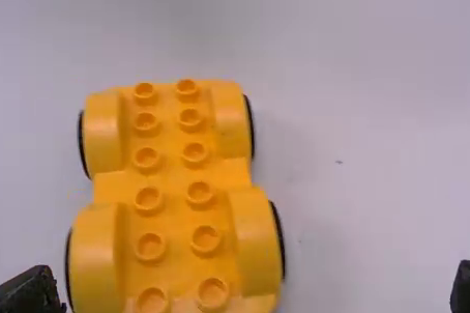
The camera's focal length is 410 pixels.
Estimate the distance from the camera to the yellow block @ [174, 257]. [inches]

4.6

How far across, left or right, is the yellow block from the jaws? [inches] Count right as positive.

-0.9

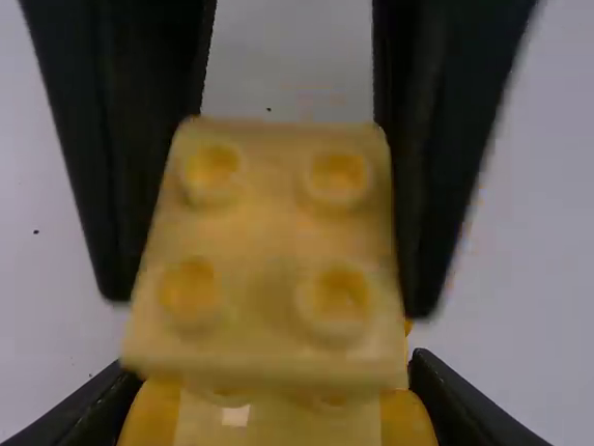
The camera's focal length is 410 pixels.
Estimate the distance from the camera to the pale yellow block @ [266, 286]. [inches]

2.1

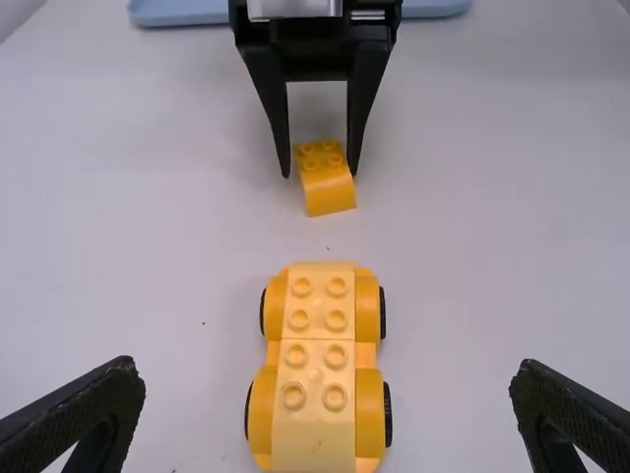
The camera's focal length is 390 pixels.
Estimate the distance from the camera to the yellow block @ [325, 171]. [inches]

9.7

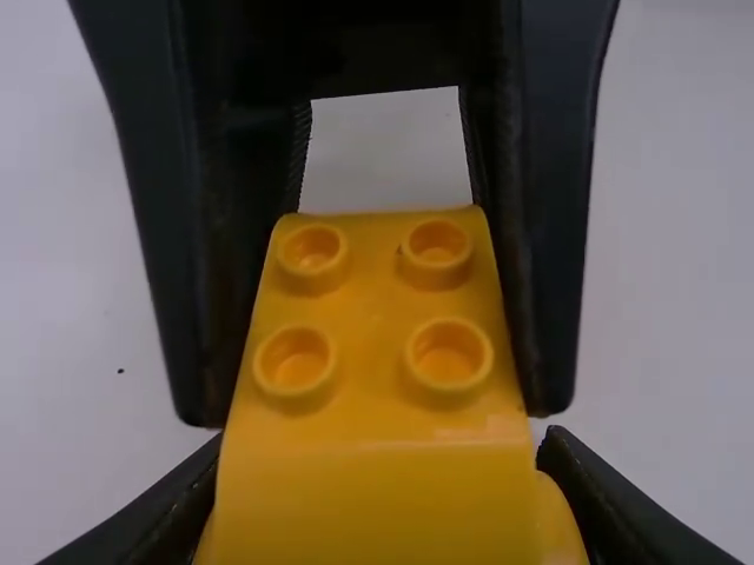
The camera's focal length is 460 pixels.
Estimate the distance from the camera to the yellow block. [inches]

2.0

